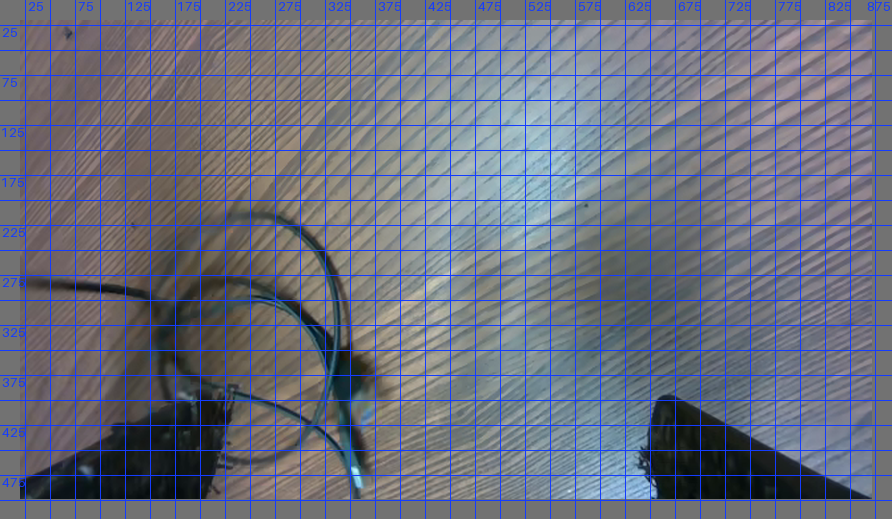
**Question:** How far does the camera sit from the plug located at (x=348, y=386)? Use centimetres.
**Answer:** 27.5

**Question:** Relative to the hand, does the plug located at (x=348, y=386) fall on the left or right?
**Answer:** left

